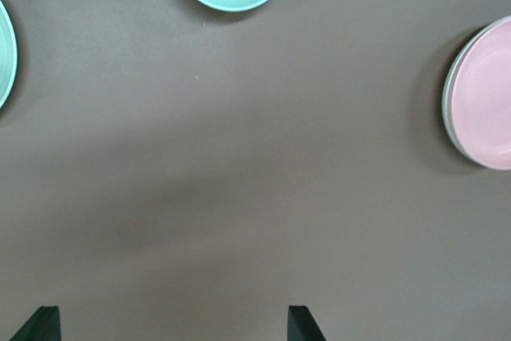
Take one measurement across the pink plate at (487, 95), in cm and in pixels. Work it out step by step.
Actual span: about 16.9 cm
Edges: (478, 33), (478, 163)
Span in pixels = 163 - 33 = 130 px
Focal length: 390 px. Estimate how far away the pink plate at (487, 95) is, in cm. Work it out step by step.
Distance from the camera = focal length * actual span / span in pixels = 390 * 16.9 / 130 = 50.7 cm
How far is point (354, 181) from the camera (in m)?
0.53
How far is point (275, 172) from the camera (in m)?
0.51
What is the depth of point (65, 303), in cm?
50.6
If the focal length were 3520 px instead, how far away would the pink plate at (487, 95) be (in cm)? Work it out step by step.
Distance from the camera = focal length * actual span / span in pixels = 3520 * 16.9 / 130 = 457.6 cm
